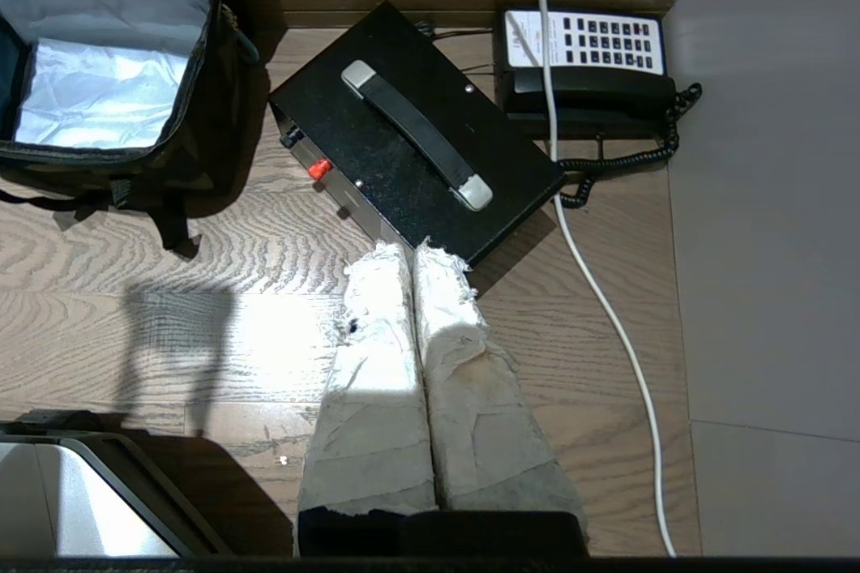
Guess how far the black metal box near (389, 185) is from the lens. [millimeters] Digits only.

523

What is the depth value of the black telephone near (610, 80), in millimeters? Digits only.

616

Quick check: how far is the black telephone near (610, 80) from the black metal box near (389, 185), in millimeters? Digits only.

319

